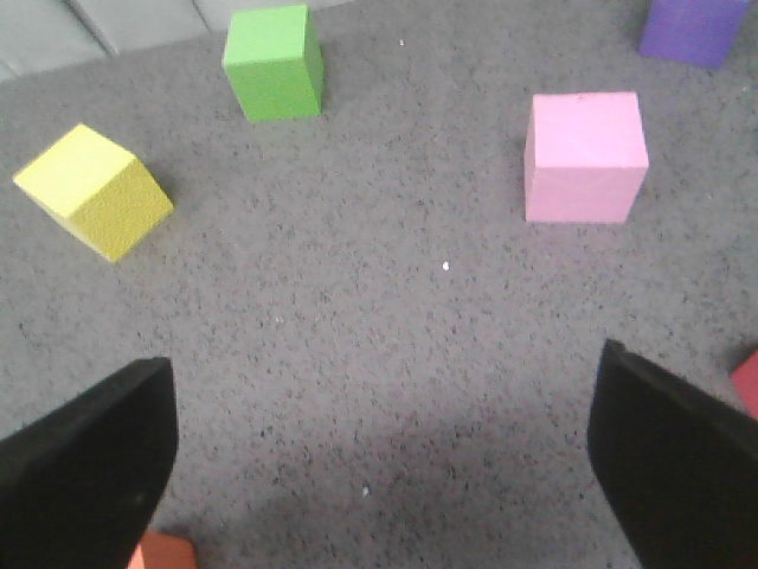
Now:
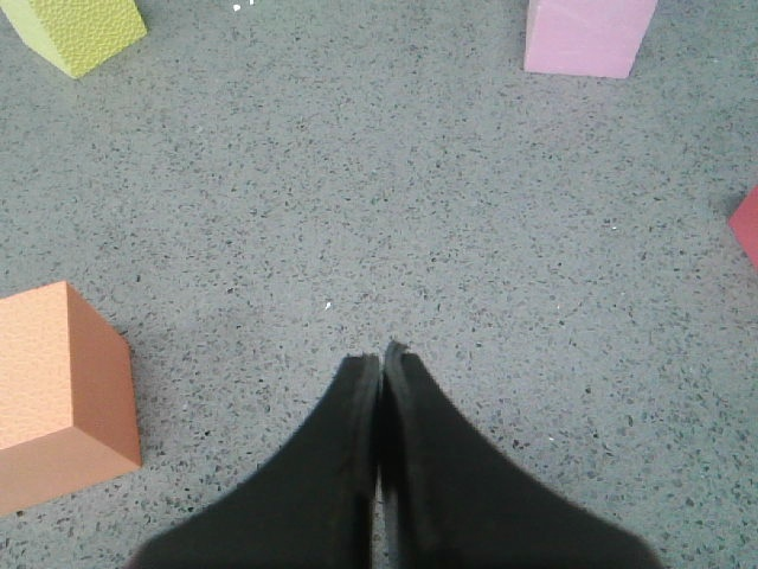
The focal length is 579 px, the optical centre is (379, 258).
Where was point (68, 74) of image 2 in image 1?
[107, 258]
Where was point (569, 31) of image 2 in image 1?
[563, 193]
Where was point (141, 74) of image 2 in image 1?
[173, 251]
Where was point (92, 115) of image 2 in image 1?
[134, 301]
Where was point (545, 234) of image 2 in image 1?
[560, 402]
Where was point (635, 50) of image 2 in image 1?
[628, 203]
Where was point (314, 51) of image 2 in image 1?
[329, 214]
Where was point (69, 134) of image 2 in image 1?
[115, 323]
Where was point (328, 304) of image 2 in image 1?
[366, 492]
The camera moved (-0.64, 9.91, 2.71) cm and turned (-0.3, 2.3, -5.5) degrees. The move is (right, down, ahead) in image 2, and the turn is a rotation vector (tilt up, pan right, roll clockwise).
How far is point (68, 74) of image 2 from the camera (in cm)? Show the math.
Same point in image 1: (107, 258)
Lens distortion: small
Without the rotation = (107, 258) rotated by (0.3, -2.3, 5.5) degrees = (79, 227)
Disparity in y = 227 - 74 = 153 px
Pixels from centre = 227 - 258 = -31 px
Depth = (focal length * move down - pixels from centre * move ahead) / disparity = (579 * 9.91 - (-31) * 2.71) / 153 = (5737.89 - (-84.01)) / 153 = 5821.9 / 153 = 38.1 cm
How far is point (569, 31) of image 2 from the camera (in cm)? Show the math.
Same point in image 1: (563, 193)
Lens distortion: small
Without the rotation = (563, 193) rotated by (0.3, -2.3, 5.5) degrees = (543, 207)
Disparity in y = 207 - 31 = 176 px
Pixels from centre = 207 - 258 = -51 px
Depth = (focal length * move down - pixels from centre * move ahead) / disparity = (579 * 9.91 - (-51) * 2.71) / 176 = (5737.89 - (-138.21)) / 176 = 5876.1 / 176 = 33.4 cm
